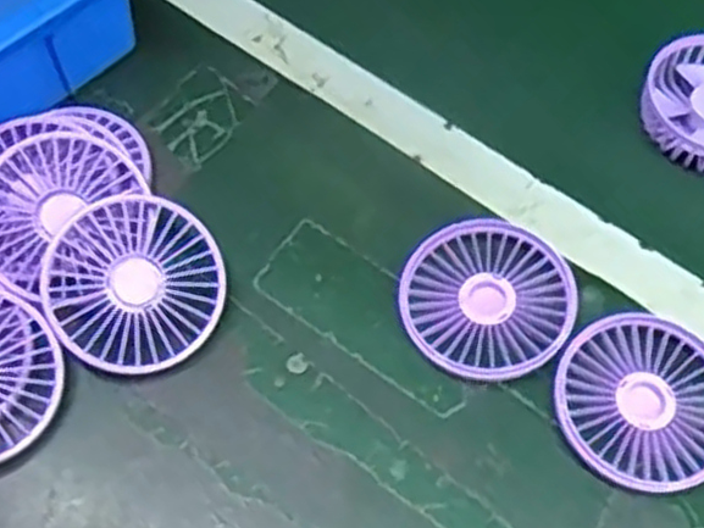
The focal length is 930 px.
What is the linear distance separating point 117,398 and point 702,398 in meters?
0.29

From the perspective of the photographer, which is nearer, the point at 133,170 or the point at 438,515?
the point at 438,515

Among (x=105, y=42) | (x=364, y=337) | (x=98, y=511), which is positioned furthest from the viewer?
(x=105, y=42)

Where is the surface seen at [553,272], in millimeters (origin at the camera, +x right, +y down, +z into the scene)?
(104, 4, 482)

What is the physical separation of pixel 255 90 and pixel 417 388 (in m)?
0.21

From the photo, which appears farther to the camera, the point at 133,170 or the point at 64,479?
the point at 133,170

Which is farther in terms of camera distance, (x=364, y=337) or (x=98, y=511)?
(x=364, y=337)

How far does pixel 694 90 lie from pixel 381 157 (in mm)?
204

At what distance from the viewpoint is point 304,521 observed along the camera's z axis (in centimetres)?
43.5

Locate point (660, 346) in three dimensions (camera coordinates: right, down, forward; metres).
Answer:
(0.157, 0.042, 0.471)

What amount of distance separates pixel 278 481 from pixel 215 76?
0.24 meters

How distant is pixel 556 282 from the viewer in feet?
1.57

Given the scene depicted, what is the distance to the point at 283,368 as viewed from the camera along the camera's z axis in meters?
0.47

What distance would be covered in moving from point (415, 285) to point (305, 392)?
0.264ft

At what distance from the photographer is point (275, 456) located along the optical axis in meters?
0.45

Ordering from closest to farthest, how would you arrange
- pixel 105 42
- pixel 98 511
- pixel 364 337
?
pixel 98 511 < pixel 364 337 < pixel 105 42

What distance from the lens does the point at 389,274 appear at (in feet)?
1.60

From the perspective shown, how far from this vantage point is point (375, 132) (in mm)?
547

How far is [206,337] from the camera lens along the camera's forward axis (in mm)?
470

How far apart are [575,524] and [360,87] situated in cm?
28.6

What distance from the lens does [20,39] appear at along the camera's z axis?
1.562 ft

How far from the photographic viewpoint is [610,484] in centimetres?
44.3

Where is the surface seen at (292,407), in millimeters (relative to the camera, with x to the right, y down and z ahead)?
(-30, 72, 463)
